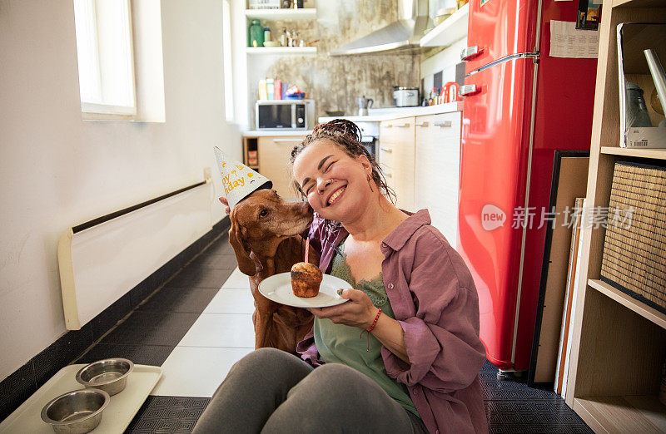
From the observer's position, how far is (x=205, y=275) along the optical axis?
3320mm

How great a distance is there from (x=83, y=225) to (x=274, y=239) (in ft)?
3.40

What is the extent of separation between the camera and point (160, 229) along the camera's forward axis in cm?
297

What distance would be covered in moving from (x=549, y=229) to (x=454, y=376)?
103 centimetres

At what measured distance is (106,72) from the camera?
278 cm

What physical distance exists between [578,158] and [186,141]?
2827mm

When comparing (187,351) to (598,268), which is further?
(187,351)

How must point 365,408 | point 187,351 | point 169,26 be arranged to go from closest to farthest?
point 365,408 → point 187,351 → point 169,26

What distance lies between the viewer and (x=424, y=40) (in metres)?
4.53

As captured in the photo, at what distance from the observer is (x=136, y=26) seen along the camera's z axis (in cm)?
299

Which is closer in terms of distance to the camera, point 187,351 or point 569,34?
point 569,34

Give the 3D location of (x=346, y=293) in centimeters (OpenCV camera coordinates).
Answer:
(3, 15, 92)

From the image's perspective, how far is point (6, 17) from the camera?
1.62m

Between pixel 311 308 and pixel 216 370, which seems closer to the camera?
pixel 311 308

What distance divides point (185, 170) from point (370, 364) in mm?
2922

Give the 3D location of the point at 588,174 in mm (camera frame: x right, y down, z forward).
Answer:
(826, -138, 1514)

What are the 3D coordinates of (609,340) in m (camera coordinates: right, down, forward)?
(0.94, 0.42, 1.60)

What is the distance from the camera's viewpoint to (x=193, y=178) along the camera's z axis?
3805 mm

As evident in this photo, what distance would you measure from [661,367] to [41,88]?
2.52 metres

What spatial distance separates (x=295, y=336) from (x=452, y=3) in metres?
3.81

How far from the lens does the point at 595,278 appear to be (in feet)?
4.96

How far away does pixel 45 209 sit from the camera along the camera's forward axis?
6.07 feet

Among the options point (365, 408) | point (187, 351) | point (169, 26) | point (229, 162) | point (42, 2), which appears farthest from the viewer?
point (169, 26)
